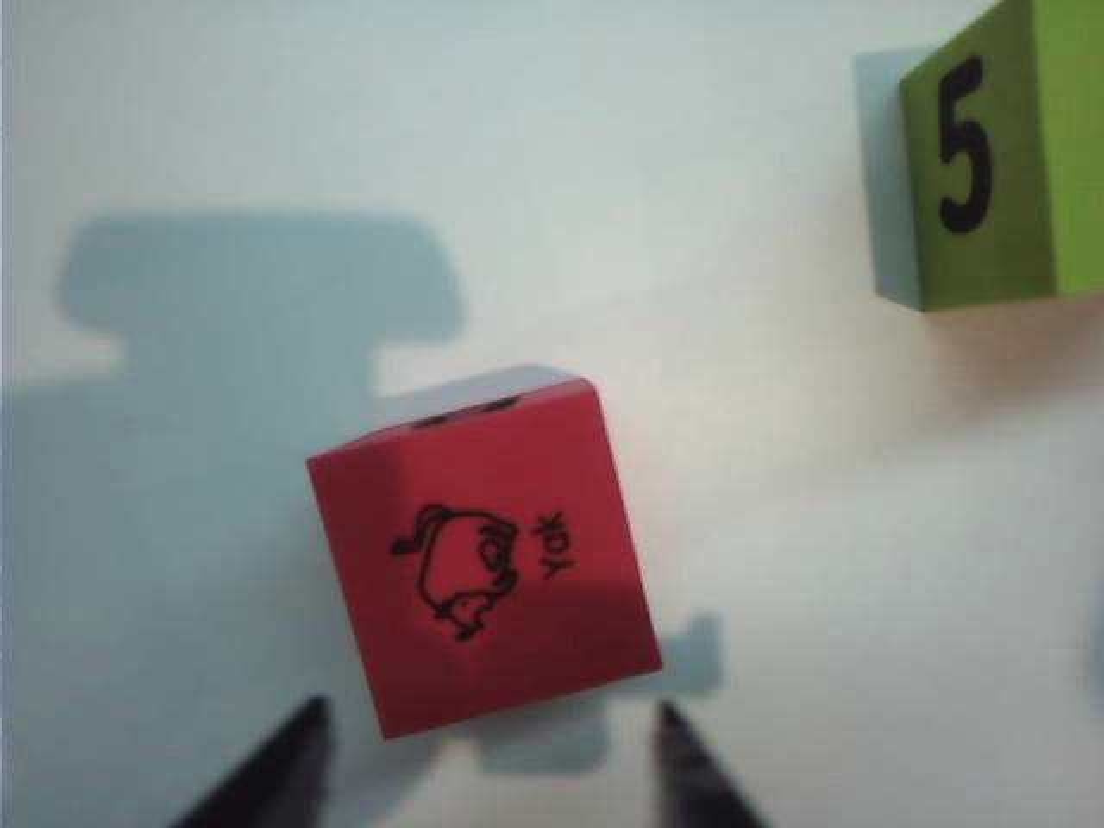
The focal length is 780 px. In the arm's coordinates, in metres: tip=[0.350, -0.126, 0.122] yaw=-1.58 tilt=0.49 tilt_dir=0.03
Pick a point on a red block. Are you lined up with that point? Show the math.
Red block: at (476, 526)
Going straight down, the gripper lands at: (515, 637)
Error right in the picture ~ -0.007 m
Error up in the picture ~ 0.018 m
Picture right, in the arm's axes = (cos(yaw), sin(yaw)) = (cos(-1.58), sin(-1.58)) = (-0.009, -1.000)
Picture up, in the arm's axes = (-sin(yaw), cos(yaw)) = (1.000, -0.009)
Move = error right * picture right + error up * picture up = -0.007 * (-0.009, -1.000) + 0.018 * (1.000, -0.009) = (0.018, 0.007) m
New position = tip + move = (0.350, -0.126) + (0.018, 0.007) = (0.368, -0.119) m
Length of the move = sqrt(0.018**2 + 0.007**2) = 0.019 m
Lined up (within 0.02 m)? 0.019 < 0.02, so yes
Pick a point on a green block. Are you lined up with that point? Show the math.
Green block: at (1006, 104)
Going straight down, the gripper lands at: (515, 637)
Error right in the picture ~ 0.082 m
Error up in the picture ~ 0.094 m
Picture right, in the arm's axes = (cos(yaw), sin(yaw)) = (cos(-1.58), sin(-1.58)) = (-0.009, -1.000)
Picture up, in the arm's axes = (-sin(yaw), cos(yaw)) = (1.000, -0.009)
Move = error right * picture right + error up * picture up = 0.082 * (-0.009, -1.000) + 0.094 * (1.000, -0.009) = (0.093, -0.083) m
New position = tip + move = (0.350, -0.126) + (0.093, -0.083) = (0.443, -0.209) m
Length of the move = sqrt(0.093**2 + (-0.083)**2) = 0.125 m
Lined up (within 0.02 m)? 0.125 >= 0.02, so no
